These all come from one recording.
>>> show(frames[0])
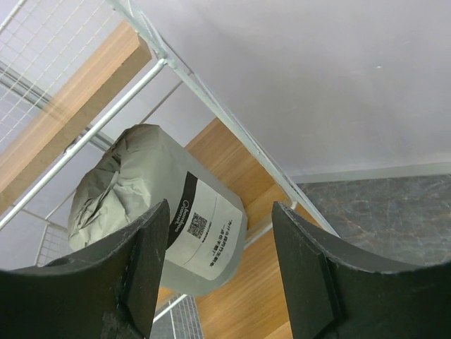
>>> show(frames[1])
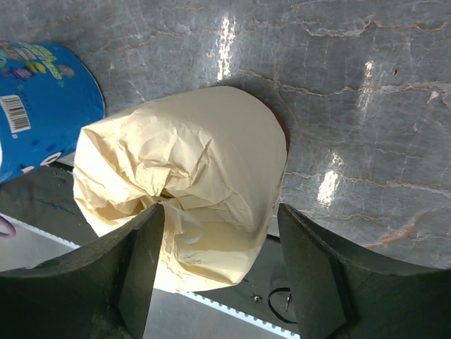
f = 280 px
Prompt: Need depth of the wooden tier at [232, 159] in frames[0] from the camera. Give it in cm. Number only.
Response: 30.6

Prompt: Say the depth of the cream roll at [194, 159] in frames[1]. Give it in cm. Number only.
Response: 12.4

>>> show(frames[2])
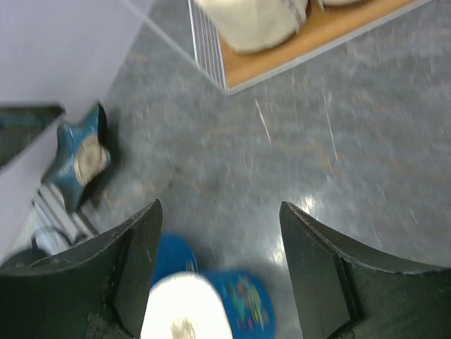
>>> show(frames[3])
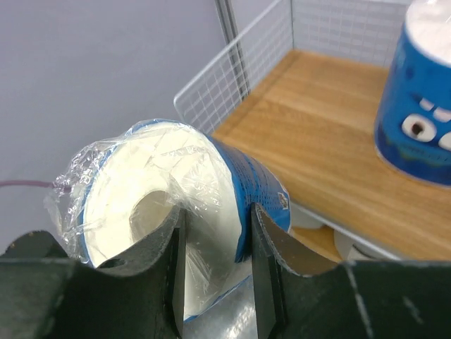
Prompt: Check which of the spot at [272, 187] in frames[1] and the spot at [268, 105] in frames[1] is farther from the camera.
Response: spot at [268, 105] in frames[1]

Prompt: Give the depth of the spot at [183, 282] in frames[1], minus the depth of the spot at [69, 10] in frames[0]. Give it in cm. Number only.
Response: -22.5

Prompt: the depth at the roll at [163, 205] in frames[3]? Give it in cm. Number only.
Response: 15.2

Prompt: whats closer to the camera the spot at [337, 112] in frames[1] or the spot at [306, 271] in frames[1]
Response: spot at [306, 271] in frames[1]

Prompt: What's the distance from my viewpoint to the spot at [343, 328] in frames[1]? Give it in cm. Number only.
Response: 7.1

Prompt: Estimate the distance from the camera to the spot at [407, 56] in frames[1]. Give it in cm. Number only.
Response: 17.4

